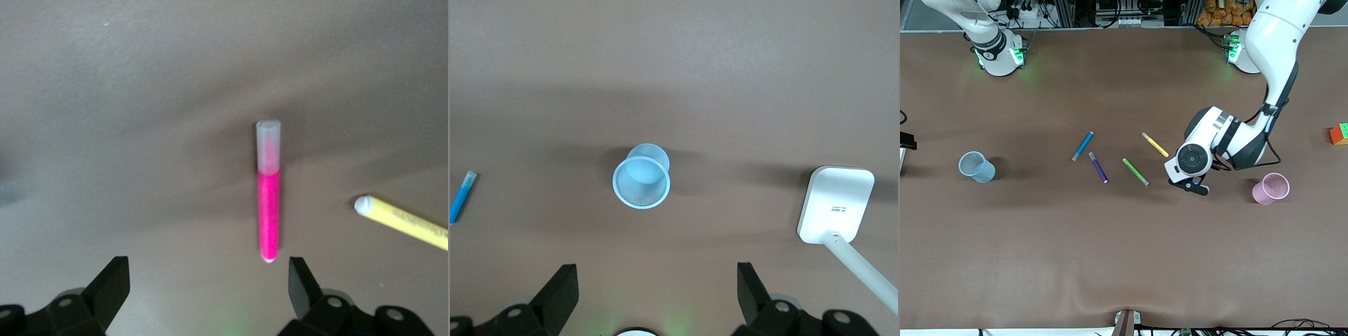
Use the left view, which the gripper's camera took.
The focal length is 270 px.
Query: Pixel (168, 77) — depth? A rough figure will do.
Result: Roughly 18 cm from the viewpoint.
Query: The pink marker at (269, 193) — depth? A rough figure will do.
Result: Roughly 21 cm from the viewpoint.
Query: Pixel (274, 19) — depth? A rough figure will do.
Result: Roughly 15 cm from the viewpoint.
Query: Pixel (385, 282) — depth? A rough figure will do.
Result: Roughly 26 cm from the viewpoint.
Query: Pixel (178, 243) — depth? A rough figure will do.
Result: Roughly 27 cm from the viewpoint.
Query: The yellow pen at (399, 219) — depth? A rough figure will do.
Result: Roughly 21 cm from the viewpoint.
